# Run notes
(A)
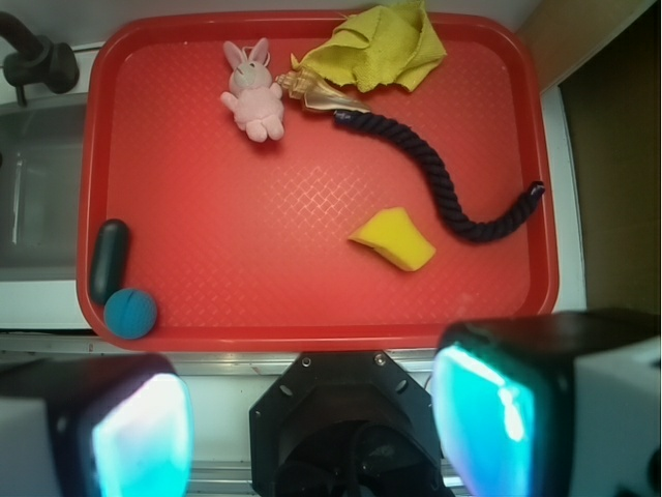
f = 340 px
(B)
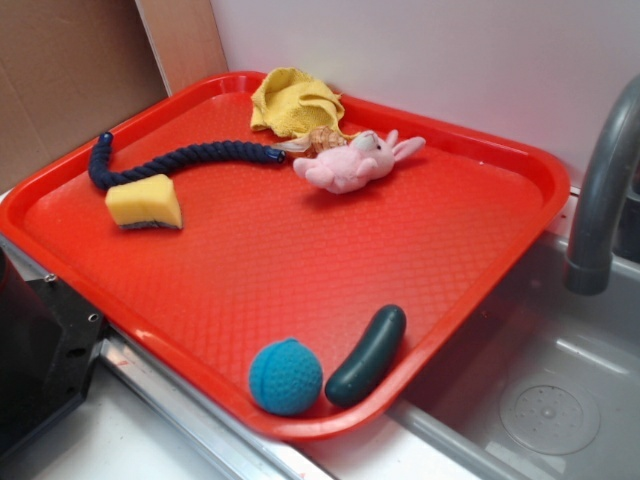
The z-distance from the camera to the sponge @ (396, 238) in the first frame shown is 0.270 m.
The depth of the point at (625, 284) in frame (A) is 0.261 m.
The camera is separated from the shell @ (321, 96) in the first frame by 0.288 m.
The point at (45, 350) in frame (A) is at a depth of 0.280 m.
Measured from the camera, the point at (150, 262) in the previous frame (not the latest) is 0.290 m away.
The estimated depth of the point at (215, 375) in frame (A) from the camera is 0.284 m.
